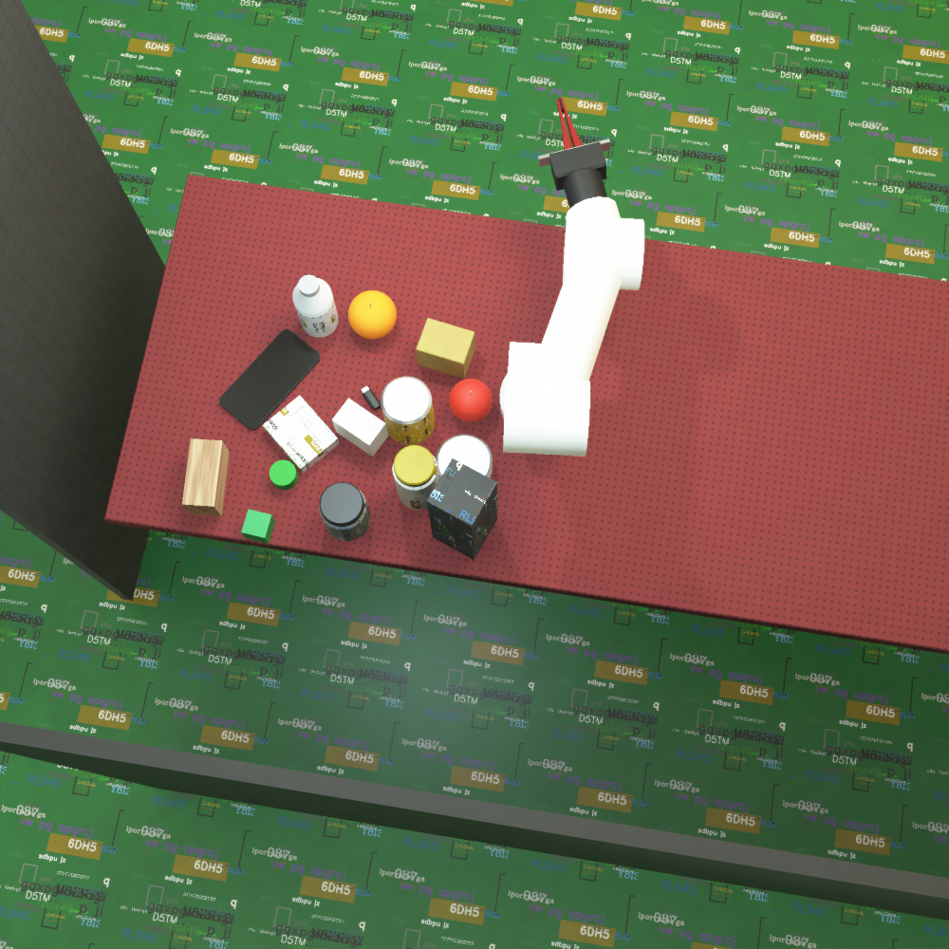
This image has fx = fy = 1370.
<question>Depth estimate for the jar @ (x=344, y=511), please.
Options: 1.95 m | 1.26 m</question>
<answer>1.95 m</answer>
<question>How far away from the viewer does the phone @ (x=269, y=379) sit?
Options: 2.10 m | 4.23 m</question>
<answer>2.10 m</answer>
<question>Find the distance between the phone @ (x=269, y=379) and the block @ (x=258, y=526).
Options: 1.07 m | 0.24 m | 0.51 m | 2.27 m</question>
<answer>0.24 m</answer>
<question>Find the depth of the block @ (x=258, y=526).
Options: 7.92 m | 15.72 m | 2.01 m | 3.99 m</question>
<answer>2.01 m</answer>
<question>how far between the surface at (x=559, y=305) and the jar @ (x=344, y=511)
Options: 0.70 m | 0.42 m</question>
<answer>0.42 m</answer>
